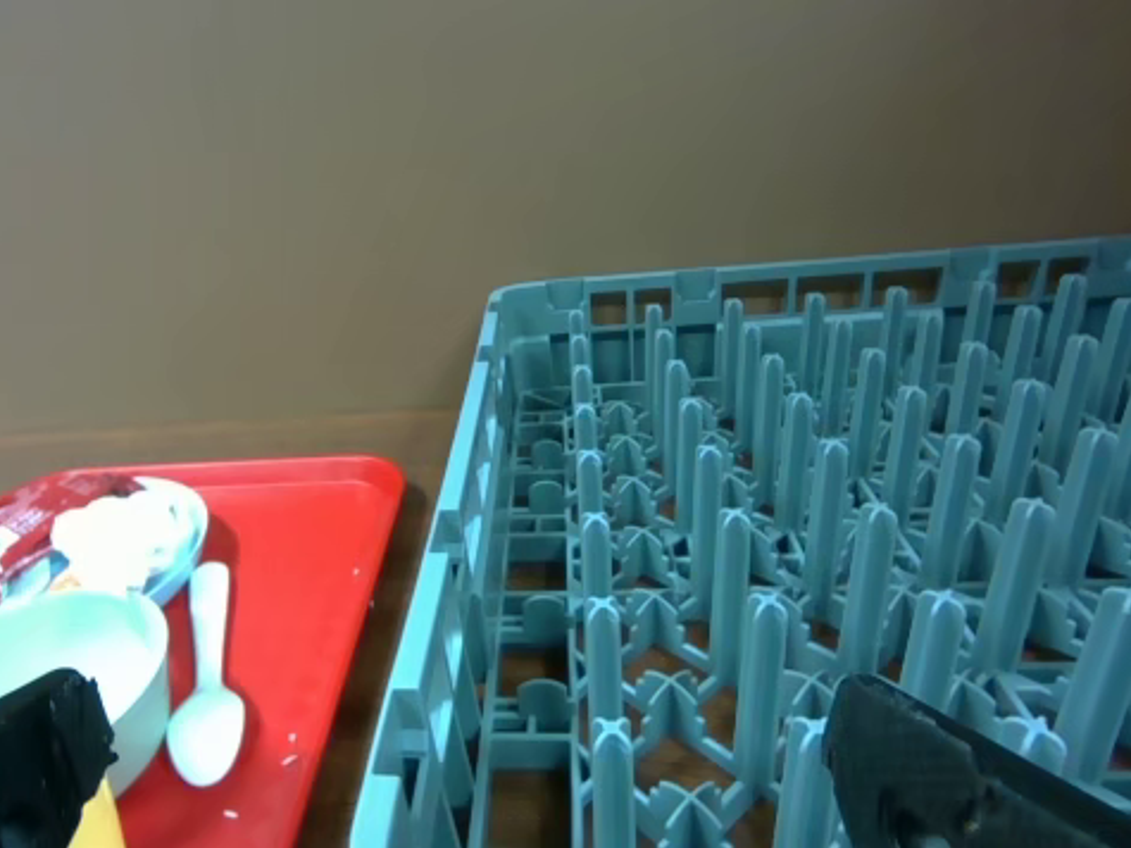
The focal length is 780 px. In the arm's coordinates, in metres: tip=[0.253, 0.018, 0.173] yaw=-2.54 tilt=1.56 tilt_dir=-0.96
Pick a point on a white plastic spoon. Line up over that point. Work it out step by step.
White plastic spoon: at (208, 722)
Where the gripper would land: below the picture
Offset right in the picture ≈ -0.134 m
Offset up in the picture ≈ 0.181 m
Picture right, in the arm's axes = (cos(yaw), sin(yaw)) = (cos(-2.54), sin(-2.54)) = (-0.824, -0.566)
Picture up, in the arm's axes = (-sin(yaw), cos(yaw)) = (0.566, -0.824)
Move = offset right · picture right + offset up · picture up = -0.134 · (-0.824, -0.566) + 0.181 · (0.566, -0.824) = (0.213, -0.073) m
Goal = tip + move = (0.253, 0.018) + (0.213, -0.073) = (0.466, -0.055) m
Distance to move = √(0.213² + (-0.073)²) = 0.225 m
Lined up before the move (within 0.02 m)? 0.225 ≥ 0.02, so no
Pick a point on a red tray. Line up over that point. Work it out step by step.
Red tray: at (303, 510)
Where the gripper would land: below the picture
Offset right in the picture ≈ -0.128 m
Offset up in the picture ≈ 0.366 m
Picture right, in the arm's axes = (cos(yaw), sin(yaw)) = (cos(-2.54), sin(-2.54)) = (-0.824, -0.566)
Picture up, in the arm's axes = (-sin(yaw), cos(yaw)) = (0.566, -0.824)
Move = offset right · picture right + offset up · picture up = -0.128 · (-0.824, -0.566) + 0.366 · (0.566, -0.824) = (0.313, -0.229) m
Goal = tip + move = (0.253, 0.018) + (0.313, -0.229) = (0.566, -0.211) m
Distance to move = √(0.313² + (-0.229)²) = 0.388 m
Lined up before the move (within 0.02 m)? 0.388 ≥ 0.02, so no
